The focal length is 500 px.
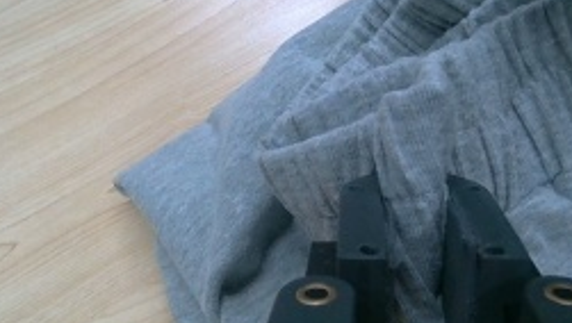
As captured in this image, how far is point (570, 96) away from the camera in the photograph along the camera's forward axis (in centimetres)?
13.9

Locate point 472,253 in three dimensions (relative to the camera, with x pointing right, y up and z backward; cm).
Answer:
(3.0, -1.5, -7.5)

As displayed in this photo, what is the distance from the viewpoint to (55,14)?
297 mm

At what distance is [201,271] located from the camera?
16.8 cm

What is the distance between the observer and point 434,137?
115mm

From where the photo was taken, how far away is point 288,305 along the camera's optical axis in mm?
69

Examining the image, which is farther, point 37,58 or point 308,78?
point 37,58

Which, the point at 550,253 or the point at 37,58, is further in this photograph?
the point at 37,58

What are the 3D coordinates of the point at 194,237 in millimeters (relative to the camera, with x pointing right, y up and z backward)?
(-31, -27, -175)

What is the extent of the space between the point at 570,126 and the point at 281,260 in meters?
0.099

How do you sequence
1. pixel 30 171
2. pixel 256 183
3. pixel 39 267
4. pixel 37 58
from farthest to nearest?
pixel 37 58 → pixel 30 171 → pixel 39 267 → pixel 256 183

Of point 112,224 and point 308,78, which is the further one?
point 112,224

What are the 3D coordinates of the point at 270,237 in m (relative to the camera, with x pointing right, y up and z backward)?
(-0.005, -0.025, -0.164)

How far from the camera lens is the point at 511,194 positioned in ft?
0.420

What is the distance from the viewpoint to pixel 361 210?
9.0 centimetres

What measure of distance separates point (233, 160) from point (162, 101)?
0.253 ft

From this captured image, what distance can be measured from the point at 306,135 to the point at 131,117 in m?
0.107

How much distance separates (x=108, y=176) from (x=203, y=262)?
7.0cm

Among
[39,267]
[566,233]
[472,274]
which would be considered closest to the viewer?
[472,274]

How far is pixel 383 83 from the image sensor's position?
15.4 cm

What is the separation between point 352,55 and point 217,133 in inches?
2.37

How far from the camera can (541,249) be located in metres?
0.128

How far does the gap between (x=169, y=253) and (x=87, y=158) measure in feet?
0.227
